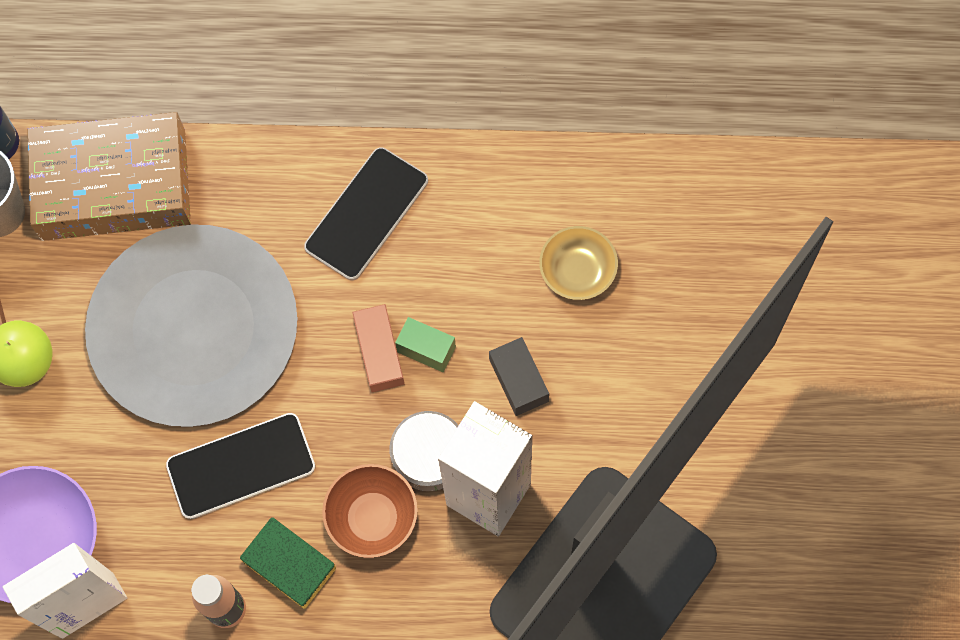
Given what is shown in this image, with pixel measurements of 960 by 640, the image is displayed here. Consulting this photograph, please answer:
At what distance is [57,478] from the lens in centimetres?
189.3

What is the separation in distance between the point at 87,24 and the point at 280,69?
357 millimetres

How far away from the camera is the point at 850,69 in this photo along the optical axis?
2976 millimetres

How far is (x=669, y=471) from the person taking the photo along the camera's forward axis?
1.61m

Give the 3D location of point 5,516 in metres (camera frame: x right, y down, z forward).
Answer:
(-0.526, 0.218, 1.902)

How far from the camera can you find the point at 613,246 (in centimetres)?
196.4

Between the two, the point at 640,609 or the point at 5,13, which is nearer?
the point at 640,609

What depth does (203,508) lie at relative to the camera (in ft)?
6.22

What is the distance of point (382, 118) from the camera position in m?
2.96

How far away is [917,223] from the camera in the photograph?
1.99m

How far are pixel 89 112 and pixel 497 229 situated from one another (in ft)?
4.03

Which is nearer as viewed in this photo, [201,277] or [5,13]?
[201,277]

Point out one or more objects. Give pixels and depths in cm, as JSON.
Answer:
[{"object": "block", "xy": [378, 348], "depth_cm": 192.8}, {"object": "can", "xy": [421, 448], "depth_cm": 188.6}]

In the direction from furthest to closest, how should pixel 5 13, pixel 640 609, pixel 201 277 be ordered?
pixel 5 13
pixel 201 277
pixel 640 609

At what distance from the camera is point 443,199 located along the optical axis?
6.612ft

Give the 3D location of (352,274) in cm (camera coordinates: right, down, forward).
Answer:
(-14.7, -5.2, 197.9)

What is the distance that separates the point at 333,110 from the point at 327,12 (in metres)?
0.19

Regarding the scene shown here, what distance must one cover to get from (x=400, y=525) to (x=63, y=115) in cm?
139.2
